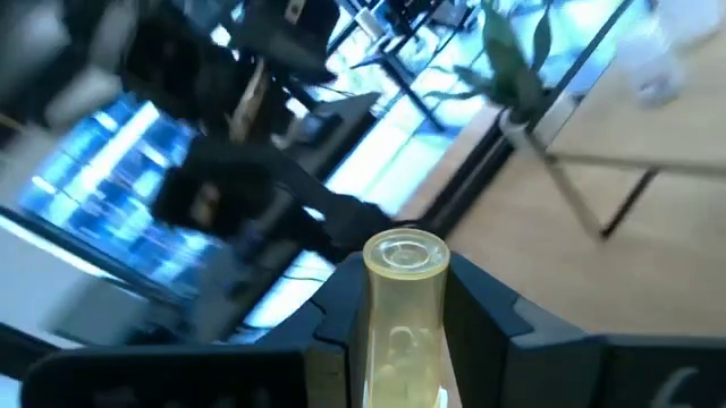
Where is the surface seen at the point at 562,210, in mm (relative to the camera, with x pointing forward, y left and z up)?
(484, -254, -7)

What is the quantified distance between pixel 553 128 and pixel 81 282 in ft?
10.66

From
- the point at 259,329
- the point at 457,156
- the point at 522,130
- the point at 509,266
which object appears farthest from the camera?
the point at 259,329

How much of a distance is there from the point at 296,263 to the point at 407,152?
194.8cm

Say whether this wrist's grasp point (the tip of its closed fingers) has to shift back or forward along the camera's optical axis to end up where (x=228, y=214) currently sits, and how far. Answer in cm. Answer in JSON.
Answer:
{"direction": "forward", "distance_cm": 14.0}

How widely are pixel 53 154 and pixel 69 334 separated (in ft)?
4.55

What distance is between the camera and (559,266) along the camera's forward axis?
0.43 m

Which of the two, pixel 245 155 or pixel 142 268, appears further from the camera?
pixel 142 268

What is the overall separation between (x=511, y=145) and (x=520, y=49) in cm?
18.8

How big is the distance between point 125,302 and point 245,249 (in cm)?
185.1

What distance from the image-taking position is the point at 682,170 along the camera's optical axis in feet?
0.82

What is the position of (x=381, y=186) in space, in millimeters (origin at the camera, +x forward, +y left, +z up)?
(2713, -88, 137)

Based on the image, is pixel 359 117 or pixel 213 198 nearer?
pixel 213 198

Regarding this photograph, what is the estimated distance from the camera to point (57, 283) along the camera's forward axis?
2.58m

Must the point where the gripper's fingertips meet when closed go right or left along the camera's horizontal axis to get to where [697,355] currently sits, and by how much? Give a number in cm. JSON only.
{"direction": "right", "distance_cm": 2.1}

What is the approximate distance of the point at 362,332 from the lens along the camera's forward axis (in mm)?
84

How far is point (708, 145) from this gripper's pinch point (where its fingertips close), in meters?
0.26

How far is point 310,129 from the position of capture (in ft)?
3.33

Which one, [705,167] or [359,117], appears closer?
[705,167]

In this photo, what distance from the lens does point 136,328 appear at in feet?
7.19

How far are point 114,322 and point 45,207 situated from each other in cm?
113.8

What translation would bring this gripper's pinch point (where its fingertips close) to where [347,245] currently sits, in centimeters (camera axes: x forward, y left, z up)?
(44.7, 4.4, -4.2)

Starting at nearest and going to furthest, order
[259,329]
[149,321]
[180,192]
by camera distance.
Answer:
[180,192] < [259,329] < [149,321]

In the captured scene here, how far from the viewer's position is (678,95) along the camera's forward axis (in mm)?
285

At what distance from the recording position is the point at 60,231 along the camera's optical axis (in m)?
2.65

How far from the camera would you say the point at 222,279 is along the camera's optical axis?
1061 mm

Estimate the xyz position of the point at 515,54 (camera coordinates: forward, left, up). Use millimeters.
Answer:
(458, -182, 188)
